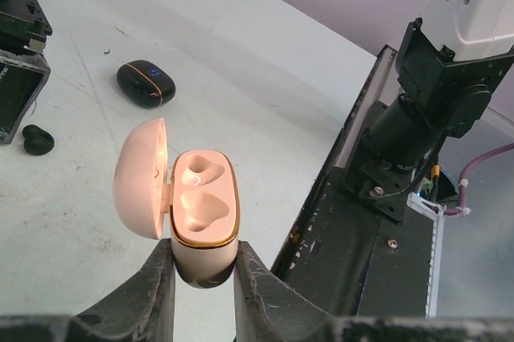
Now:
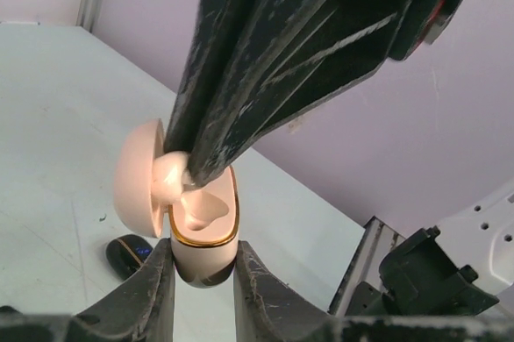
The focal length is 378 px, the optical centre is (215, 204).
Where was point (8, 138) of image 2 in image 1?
out of view
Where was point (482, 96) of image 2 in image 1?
out of view
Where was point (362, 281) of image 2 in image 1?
[376, 101]
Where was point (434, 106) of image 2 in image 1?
out of view
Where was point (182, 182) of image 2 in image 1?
moved
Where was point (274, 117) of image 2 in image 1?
moved
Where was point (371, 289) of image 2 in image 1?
[385, 107]
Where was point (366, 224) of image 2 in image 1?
[378, 54]
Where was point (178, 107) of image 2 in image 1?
moved
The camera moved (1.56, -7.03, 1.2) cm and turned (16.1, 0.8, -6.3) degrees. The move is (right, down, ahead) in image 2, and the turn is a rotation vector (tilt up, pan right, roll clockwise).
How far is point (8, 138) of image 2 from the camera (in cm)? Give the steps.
Match in image 1: out of view, so can't triangulate
Depth by eye ≈ 43.9 cm
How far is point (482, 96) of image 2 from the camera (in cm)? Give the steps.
Match in image 1: out of view, so can't triangulate
Depth by eye ≈ 53.9 cm
